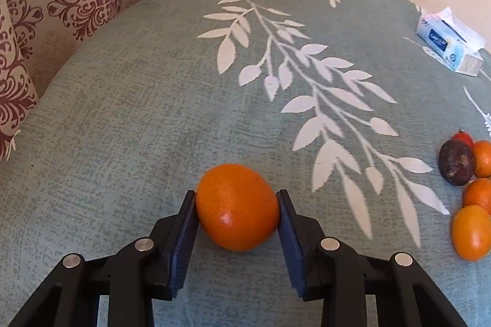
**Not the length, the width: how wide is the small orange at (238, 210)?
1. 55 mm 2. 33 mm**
2

